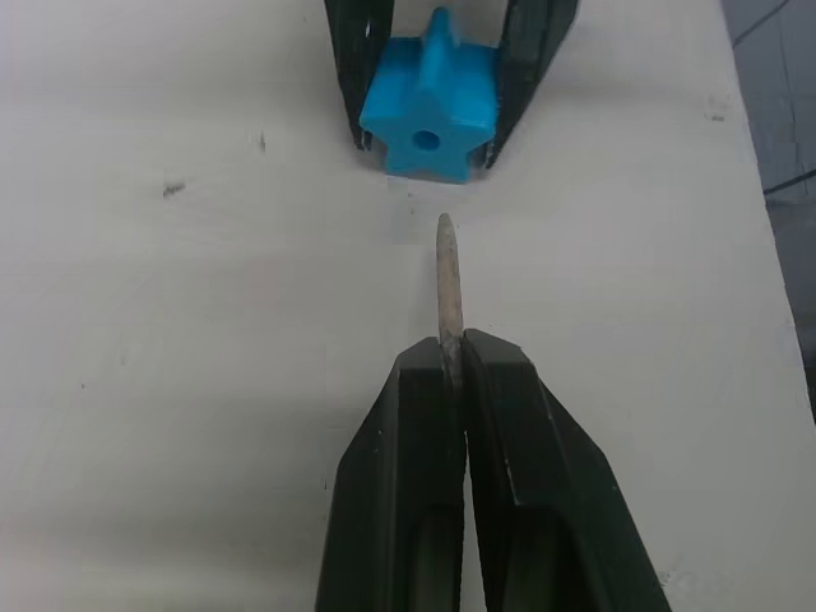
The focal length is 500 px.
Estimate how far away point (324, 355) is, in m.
0.122
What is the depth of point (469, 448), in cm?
7.6
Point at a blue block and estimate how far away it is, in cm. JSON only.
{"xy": [431, 101], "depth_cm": 11.6}
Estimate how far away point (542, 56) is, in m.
0.120
